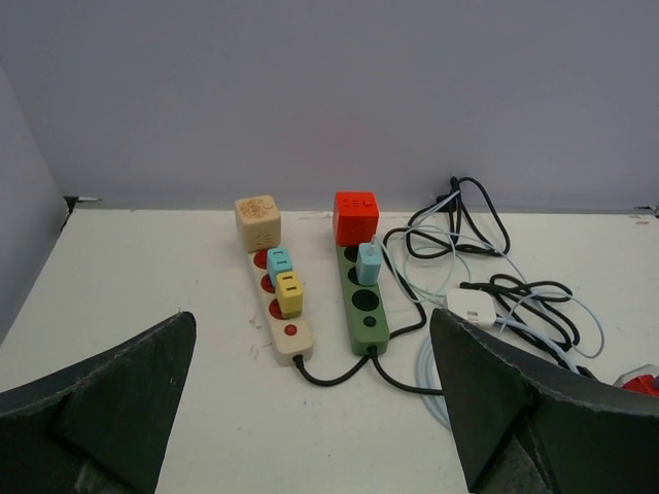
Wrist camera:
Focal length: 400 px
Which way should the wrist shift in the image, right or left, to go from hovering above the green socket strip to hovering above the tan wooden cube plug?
left
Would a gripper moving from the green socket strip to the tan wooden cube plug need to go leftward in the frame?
yes
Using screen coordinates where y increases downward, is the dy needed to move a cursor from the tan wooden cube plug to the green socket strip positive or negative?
positive
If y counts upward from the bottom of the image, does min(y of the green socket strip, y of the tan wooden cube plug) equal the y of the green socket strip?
yes
